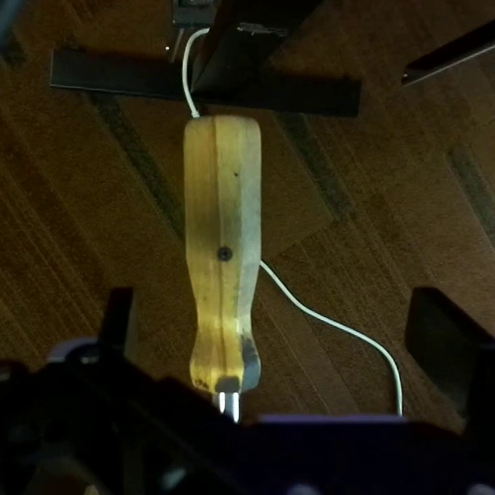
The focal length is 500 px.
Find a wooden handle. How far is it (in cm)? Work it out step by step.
Location: (221, 233)
Endpoints: (222, 115), (222, 391)
Apparent size = 391 - 115 = 276 px
Real size ~ 12.5 cm
Depth = focal length * real size / apparent size = 500 * 12.5 / 276 = 22.6 cm
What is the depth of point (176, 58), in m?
1.028
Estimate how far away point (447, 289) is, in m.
1.171
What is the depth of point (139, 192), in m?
1.079
